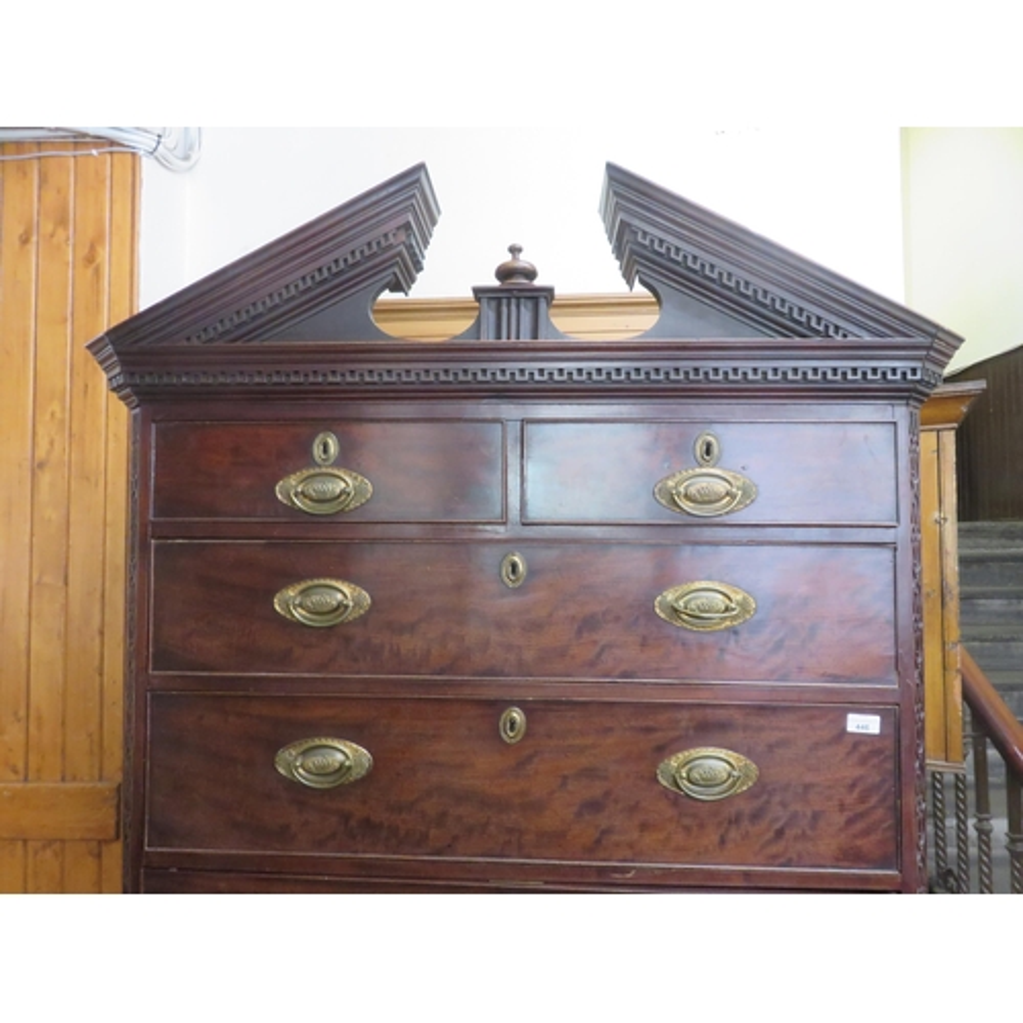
Question: Tell me the distance from the viewpoint to the antique brass hardware at <704, 606>. In feet, please. Use a full sentence.
Answer: The camera sees the antique brass hardware at <704, 606> at a depth of 4.9 feet.

Question: Please, the length of the carved cornice moulding at <502, 348>, in feet? Use a full sentence.
Answer: End to end, the carved cornice moulding at <502, 348> spans about 3.8 feet.

Question: I need the length of the carved moulding strip at <528, 381>. In feet, please. Use a full sentence.
Answer: Physically, the carved moulding strip at <528, 381> is about 3.6 feet in length.

Question: I need the length of the antique brass hardware at <704, 606>. In feet, please. Use a full sentence.
Answer: Based on the photo, the length of the antique brass hardware at <704, 606> is estimated at 0.4 feet.

Question: Estimate the actual length of the long wide drawer at <526, 780>. In feet, please. Use a full sentence.
Answer: The actual length of the long wide drawer at <526, 780> is close to 3.2 feet.

